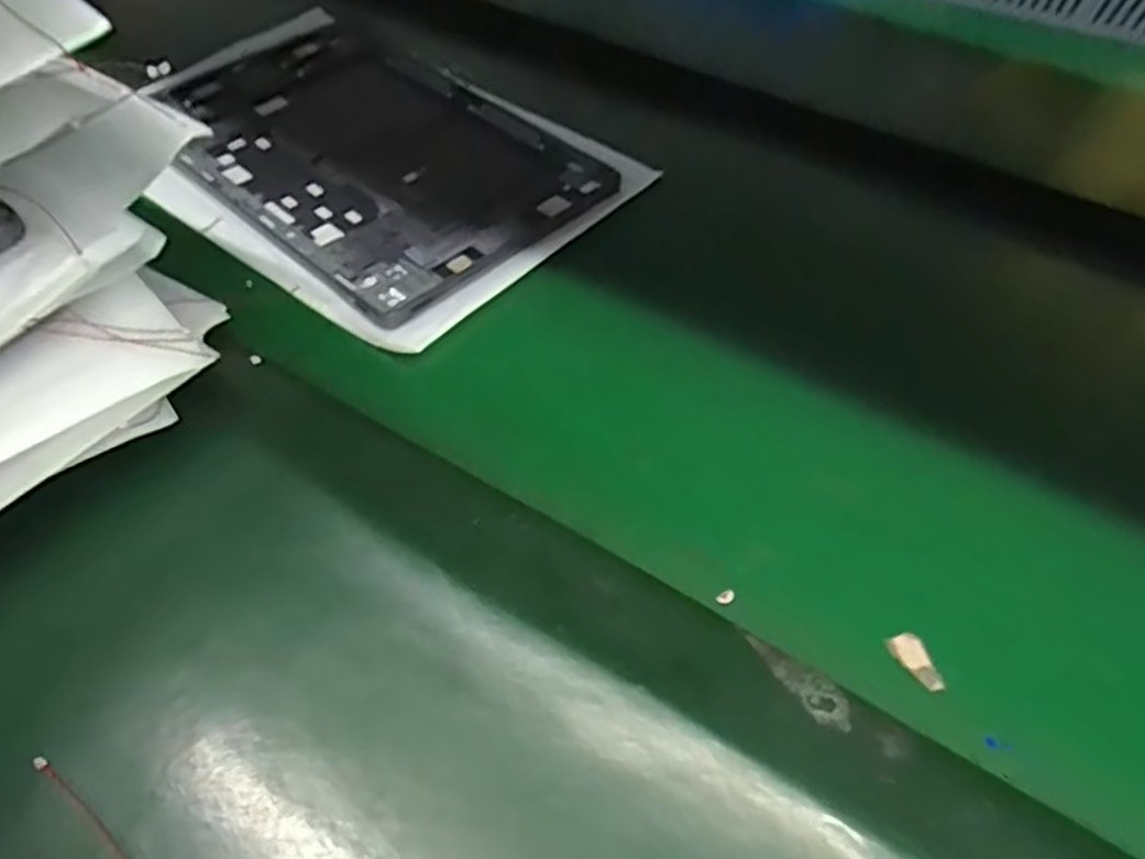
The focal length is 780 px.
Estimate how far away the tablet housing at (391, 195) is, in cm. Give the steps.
Endpoints: (166, 94), (619, 189)
True size: about 26.5 cm
Size in pixels = sqrt((619 - 166)^2 + (189 - 94)^2) = 463 px
Distance from the camera = focal length * true size / size in pixels = 780 * 26.5 / 463 = 44.6 cm
